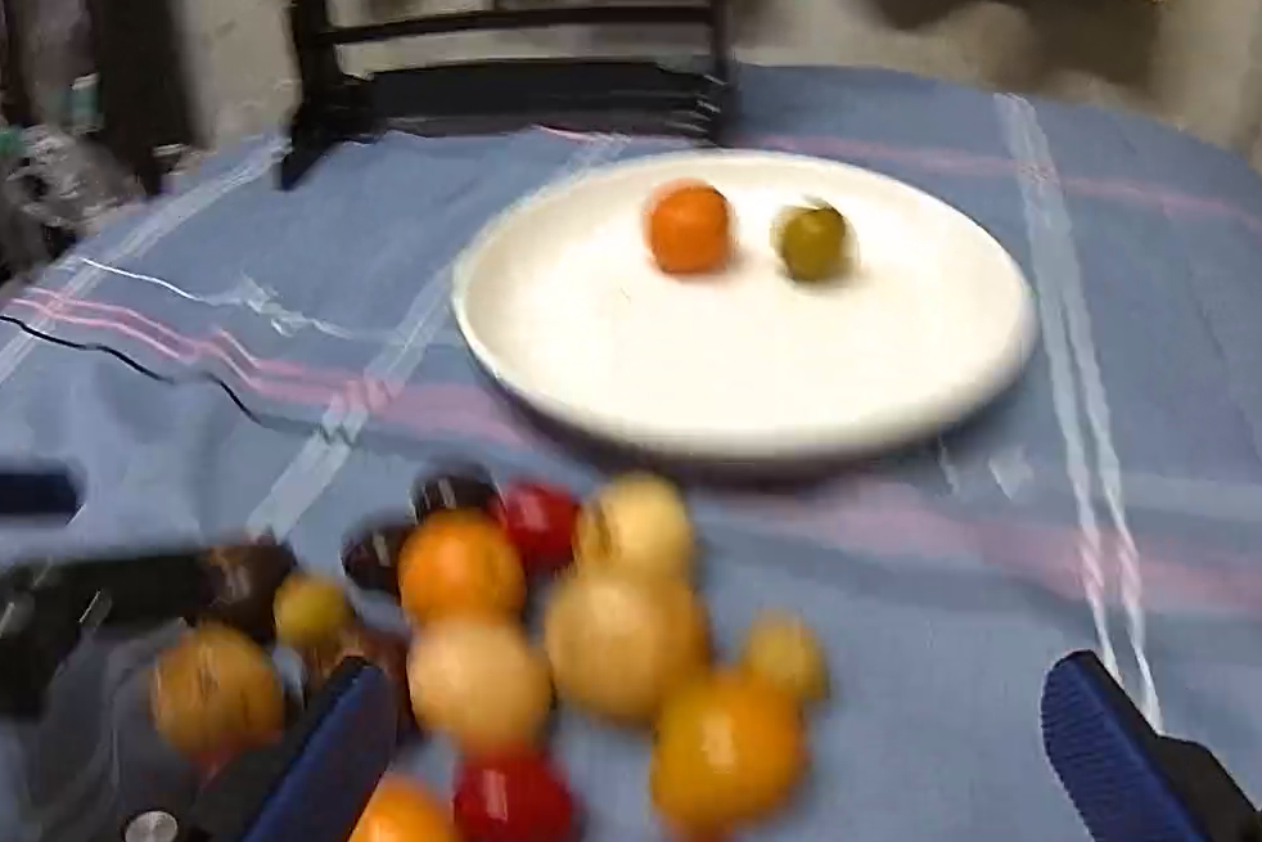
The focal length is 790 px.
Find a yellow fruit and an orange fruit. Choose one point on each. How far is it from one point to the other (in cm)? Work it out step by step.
Yellow fruit: at (730, 738), depth ≈ 17.9 cm
Orange fruit: at (686, 223), depth ≈ 36.6 cm
Offset in the image plane ≈ 17.5 cm
Depth offset = 36.6 - 17.9 = 18.7 cm
Total distance = √(offset in the image plane² + depth offset²) = √(17.5² + 18.7²) = 25.6 cm
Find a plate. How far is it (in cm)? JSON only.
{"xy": [744, 361], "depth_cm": 33.6}
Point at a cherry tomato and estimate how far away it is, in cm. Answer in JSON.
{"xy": [515, 802], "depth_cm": 16.9}
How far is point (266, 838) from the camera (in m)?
0.064
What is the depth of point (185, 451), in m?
0.281
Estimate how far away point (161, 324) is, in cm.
37.0
